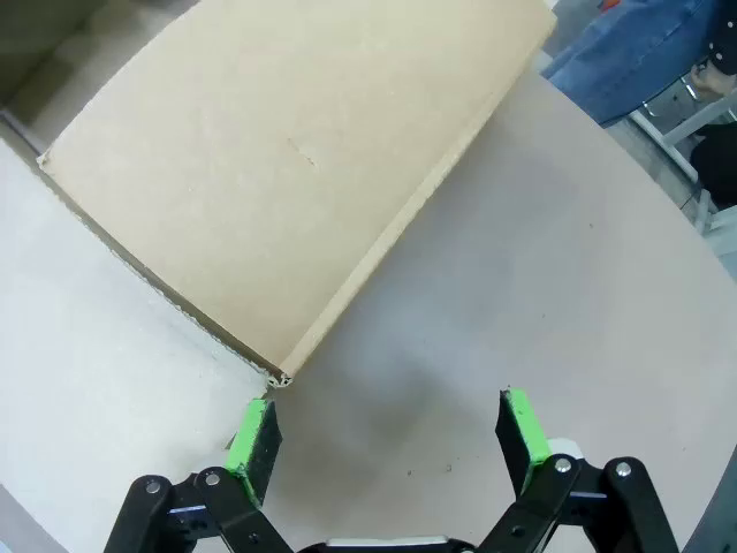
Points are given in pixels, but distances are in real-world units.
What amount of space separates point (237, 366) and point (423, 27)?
0.159 m

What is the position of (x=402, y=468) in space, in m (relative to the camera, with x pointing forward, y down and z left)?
(0.245, 0.115, -0.018)

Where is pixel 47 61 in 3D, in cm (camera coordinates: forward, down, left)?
(24.2, -19.4, 28.3)

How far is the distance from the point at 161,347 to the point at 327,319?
0.216 ft

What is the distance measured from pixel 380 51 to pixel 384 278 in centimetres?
14.2

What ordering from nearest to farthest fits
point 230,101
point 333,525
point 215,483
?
point 215,483, point 230,101, point 333,525

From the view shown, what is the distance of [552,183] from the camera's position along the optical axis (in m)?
0.287

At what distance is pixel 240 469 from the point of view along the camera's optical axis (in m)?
0.098

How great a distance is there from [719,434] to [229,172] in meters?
0.446

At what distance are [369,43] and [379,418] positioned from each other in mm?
205

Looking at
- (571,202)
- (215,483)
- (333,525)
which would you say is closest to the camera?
(215,483)

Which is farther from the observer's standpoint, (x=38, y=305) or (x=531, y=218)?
(x=531, y=218)

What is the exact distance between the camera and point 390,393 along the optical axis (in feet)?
0.824

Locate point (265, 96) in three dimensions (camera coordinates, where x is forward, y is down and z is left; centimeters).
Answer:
(13.6, -6.8, 3.9)

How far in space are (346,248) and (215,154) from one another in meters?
0.057

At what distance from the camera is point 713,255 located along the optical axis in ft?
1.007

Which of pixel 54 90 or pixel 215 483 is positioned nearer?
pixel 215 483

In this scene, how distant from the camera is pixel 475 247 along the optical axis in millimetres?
272

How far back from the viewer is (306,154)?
0.142 metres

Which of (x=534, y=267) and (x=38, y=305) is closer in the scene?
(x=38, y=305)

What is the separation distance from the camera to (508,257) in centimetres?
27.4

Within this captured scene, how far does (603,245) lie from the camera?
0.286 meters

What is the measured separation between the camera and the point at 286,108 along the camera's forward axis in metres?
0.139
